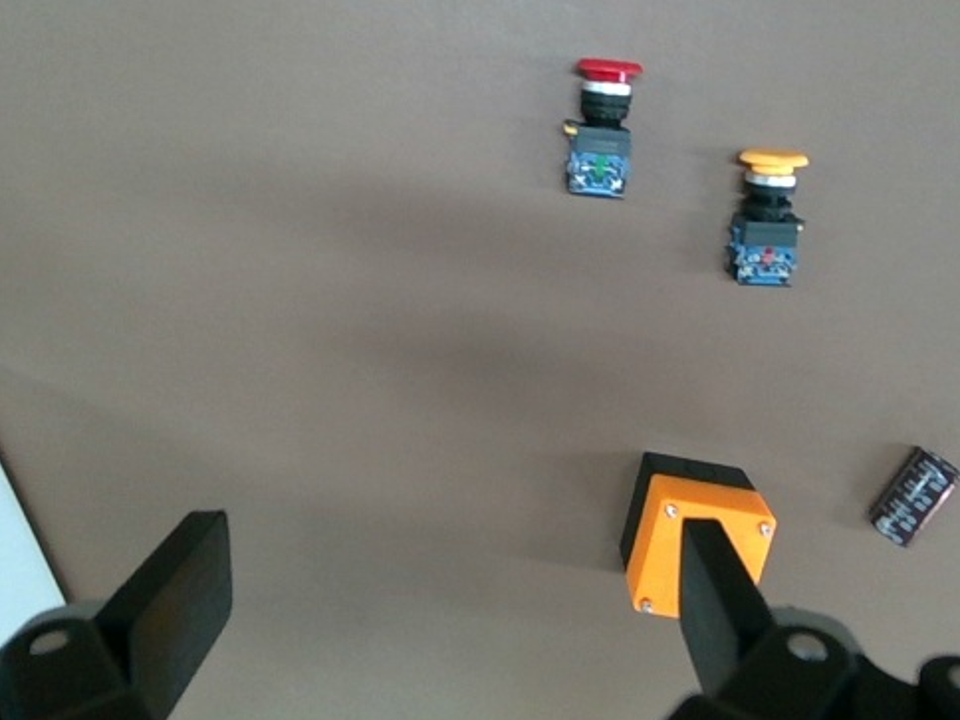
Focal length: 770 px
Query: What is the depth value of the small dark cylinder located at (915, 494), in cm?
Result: I'd estimate 50.2 cm.
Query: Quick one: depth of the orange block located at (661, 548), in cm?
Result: Around 46.2 cm.
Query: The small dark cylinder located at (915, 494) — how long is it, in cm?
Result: I'd put the small dark cylinder located at (915, 494) at 6.2 cm.
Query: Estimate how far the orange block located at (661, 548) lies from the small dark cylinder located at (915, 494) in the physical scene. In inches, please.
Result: About 7.1 in, straight-line.
